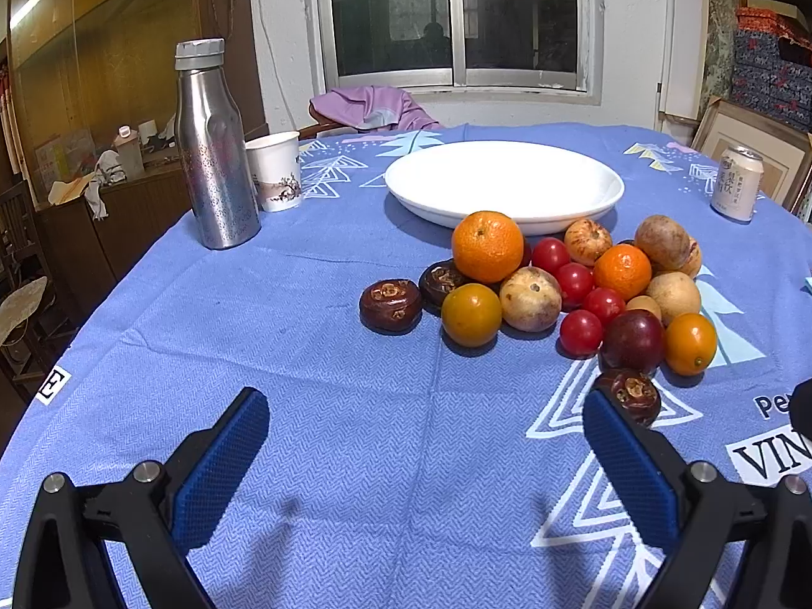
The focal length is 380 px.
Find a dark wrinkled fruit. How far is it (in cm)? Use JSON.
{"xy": [391, 305], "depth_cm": 24.2}
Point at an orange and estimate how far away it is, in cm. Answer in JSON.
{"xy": [487, 241], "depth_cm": 23.1}
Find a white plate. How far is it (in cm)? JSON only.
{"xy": [546, 188], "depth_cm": 42.0}
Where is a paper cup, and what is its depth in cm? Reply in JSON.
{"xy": [273, 157], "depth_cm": 38.5}
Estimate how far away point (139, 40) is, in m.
0.875
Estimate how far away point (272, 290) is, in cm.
29.1
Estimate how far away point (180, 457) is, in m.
0.068
